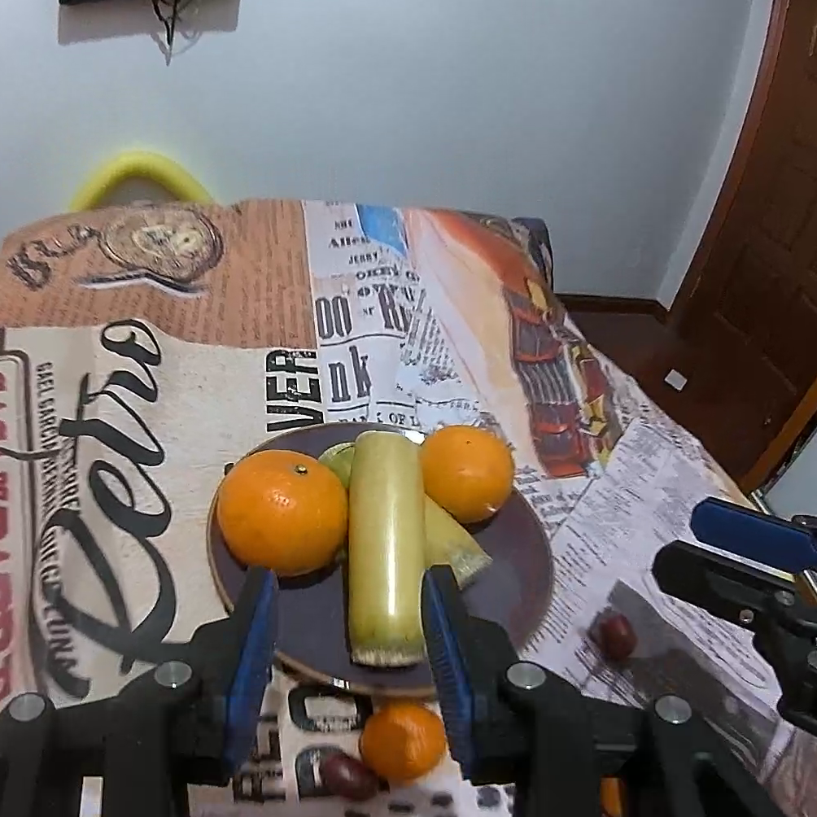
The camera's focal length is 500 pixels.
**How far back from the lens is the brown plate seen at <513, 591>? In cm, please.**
26.2

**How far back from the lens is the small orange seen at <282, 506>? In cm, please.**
22.9

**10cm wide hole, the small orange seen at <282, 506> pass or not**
Yes

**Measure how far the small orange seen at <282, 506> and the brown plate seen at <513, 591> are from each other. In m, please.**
0.137

